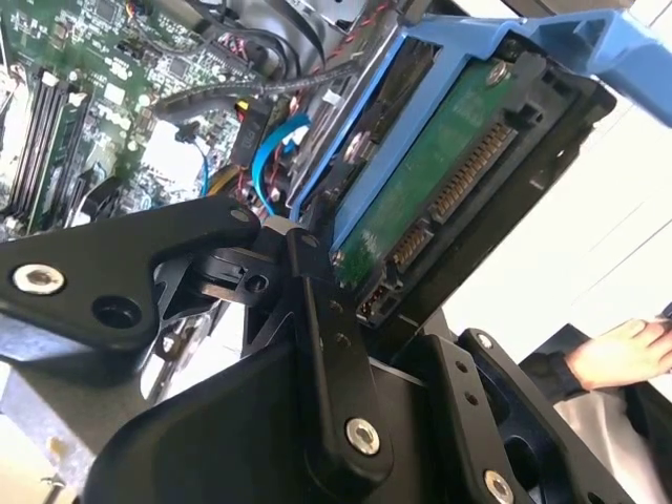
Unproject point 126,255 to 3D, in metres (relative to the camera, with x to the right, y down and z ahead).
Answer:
(-0.039, 0.001, 0.078)

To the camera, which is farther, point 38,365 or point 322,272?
point 322,272

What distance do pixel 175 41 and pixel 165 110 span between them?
0.165m

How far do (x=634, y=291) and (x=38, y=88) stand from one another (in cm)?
70.5

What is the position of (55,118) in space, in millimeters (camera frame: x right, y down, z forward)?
(-215, -102, 316)

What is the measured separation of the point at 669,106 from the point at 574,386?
66.6 cm

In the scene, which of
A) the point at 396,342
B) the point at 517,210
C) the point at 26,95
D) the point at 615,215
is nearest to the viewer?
the point at 517,210

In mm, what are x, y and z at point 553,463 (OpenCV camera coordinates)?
(47, 45, 87)

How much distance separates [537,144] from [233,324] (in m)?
0.214

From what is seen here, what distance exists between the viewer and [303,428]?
69mm

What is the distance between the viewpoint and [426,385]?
95 mm

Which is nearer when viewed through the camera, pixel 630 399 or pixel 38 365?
pixel 38 365

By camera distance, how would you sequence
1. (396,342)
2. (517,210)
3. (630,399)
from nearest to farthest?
(517,210)
(396,342)
(630,399)

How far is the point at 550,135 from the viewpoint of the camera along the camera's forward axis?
0.084m

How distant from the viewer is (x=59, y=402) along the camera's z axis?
6.2cm

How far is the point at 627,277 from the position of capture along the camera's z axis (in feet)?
1.444

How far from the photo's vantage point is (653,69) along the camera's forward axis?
0.074 m

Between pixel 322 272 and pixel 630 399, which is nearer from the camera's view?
pixel 322 272

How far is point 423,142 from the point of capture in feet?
0.384

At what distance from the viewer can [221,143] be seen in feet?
1.127

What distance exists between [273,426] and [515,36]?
3.90 inches

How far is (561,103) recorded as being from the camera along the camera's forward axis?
8.2cm

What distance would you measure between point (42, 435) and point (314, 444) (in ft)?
0.138
